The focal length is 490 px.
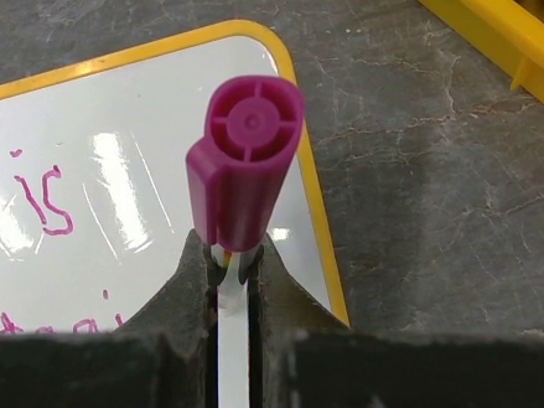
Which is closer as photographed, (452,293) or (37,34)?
(452,293)

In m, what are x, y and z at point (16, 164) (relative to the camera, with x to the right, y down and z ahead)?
(-0.111, -0.017, 0.202)

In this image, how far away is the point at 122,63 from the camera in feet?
0.60

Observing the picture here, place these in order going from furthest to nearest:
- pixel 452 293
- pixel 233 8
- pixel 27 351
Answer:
pixel 233 8 > pixel 452 293 > pixel 27 351

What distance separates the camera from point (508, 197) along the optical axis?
277 millimetres

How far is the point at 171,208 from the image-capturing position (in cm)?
19.9

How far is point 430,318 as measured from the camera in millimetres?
267

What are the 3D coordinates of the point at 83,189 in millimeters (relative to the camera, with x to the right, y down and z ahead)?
(-80, -6, 202)

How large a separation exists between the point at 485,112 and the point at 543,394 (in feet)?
0.93

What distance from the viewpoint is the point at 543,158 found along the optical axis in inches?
10.98

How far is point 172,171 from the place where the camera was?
0.636ft

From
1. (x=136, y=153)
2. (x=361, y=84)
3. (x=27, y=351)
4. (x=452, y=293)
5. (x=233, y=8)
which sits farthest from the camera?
(x=233, y=8)

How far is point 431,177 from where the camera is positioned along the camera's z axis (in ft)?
0.95

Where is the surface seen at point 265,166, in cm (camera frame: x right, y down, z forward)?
(-0.1, -0.6, 7.8)

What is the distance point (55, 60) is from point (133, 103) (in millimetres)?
253

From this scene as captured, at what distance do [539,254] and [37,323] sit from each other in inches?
10.14

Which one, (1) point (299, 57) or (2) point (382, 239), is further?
(1) point (299, 57)

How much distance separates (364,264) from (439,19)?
6.68 inches

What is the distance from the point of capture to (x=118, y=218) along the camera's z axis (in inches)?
8.01

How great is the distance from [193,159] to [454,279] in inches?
9.02

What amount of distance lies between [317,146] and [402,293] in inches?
4.05

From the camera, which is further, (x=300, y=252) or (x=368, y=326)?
(x=368, y=326)

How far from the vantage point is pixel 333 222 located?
295mm
